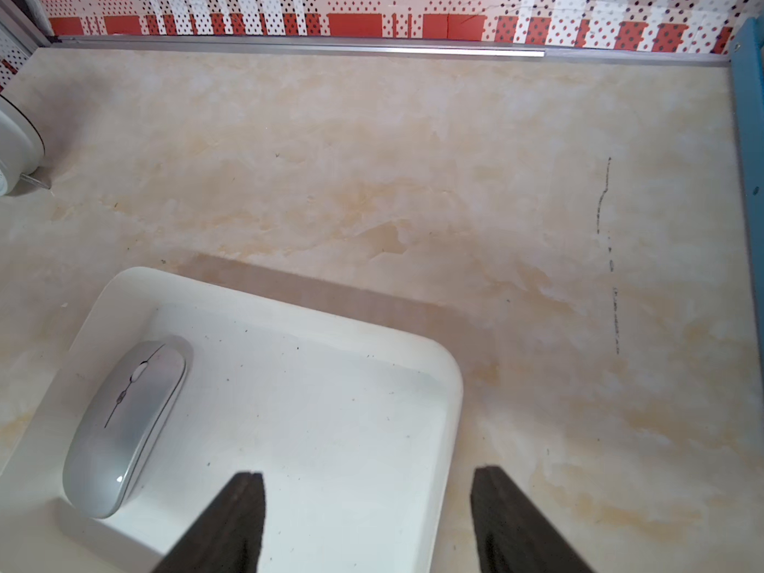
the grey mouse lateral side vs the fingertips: left
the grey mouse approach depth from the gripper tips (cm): 13.0
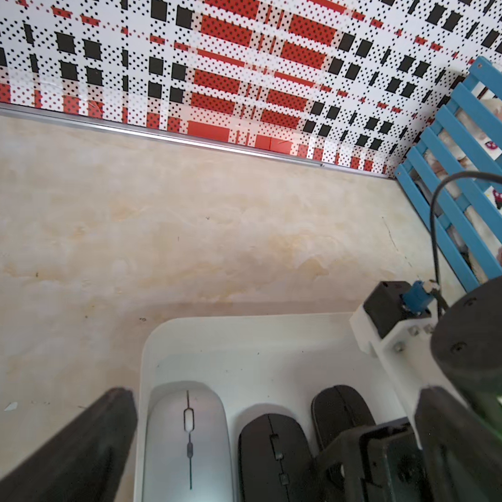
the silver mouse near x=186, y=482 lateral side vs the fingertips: left
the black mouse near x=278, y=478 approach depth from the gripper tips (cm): 5.5
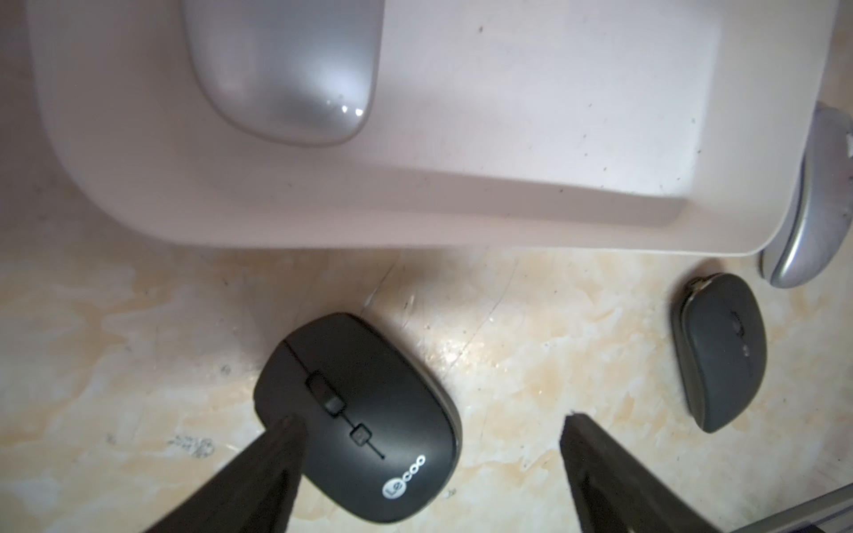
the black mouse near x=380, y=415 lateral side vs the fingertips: left
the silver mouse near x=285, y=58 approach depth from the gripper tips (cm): 4.5
